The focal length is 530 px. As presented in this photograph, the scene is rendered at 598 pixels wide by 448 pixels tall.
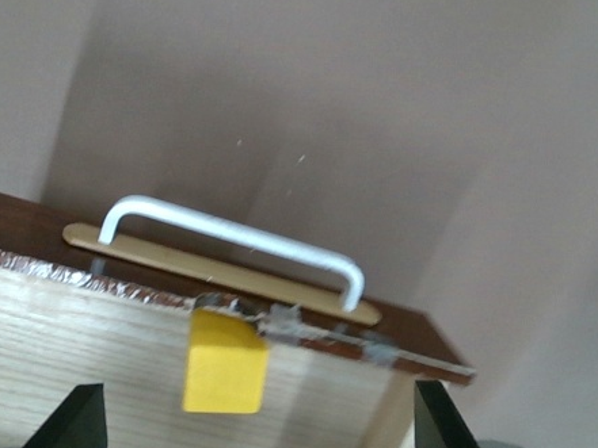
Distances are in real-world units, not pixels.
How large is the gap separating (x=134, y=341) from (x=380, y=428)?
0.195 m

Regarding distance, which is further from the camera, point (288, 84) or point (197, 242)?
point (197, 242)

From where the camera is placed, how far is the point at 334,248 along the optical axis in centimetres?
49.4

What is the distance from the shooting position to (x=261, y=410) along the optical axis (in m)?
0.404

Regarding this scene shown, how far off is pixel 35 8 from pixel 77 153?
0.113 m

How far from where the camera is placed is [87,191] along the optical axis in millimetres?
440

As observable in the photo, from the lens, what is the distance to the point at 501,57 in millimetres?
442

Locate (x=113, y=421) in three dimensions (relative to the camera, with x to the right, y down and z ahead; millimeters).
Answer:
(-136, 145, 389)

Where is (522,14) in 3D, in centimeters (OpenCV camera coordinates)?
(18.7, -17.6, 42.9)

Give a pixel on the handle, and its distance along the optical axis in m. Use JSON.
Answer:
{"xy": [244, 238], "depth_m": 0.319}

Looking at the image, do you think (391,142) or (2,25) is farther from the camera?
(391,142)

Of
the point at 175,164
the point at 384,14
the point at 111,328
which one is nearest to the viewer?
the point at 111,328

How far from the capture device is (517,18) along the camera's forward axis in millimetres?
429

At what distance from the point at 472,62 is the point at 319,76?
13.2 centimetres

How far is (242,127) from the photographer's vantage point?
0.436 meters

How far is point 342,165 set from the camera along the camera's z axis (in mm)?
462

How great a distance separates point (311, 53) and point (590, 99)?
26.0 cm

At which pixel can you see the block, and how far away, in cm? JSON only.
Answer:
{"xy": [227, 371], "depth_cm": 32.9}

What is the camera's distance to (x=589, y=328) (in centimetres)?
57.9
